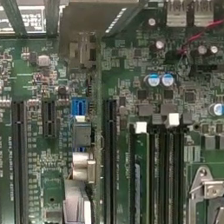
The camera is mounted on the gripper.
Range to point (113, 187)? around 237 mm
Estimate how far from the lens the motherboard at pixel (220, 92) is. around 252 mm
From this vantage point, how far off is point (112, 97)? around 240 mm
The motherboard at pixel (220, 92) is how far from point (7, 52)? around 150 mm
